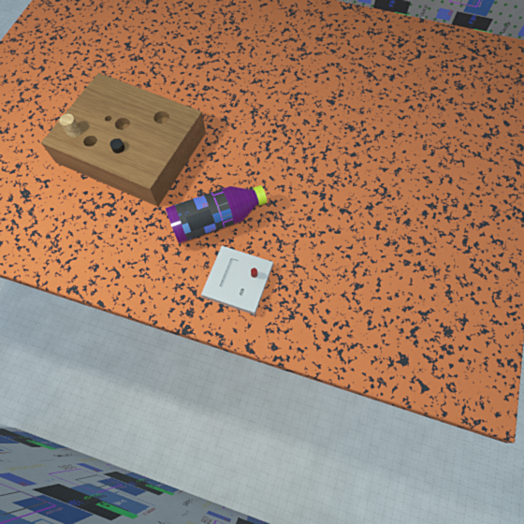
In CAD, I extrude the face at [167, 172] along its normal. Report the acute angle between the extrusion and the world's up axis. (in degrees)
89 deg

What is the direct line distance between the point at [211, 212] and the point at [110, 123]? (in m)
0.25 m

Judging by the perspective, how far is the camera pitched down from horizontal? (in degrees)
67 deg

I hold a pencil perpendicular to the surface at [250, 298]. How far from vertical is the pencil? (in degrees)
0 deg

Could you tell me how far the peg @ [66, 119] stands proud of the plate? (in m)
0.03 m

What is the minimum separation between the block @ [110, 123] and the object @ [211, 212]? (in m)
0.03 m

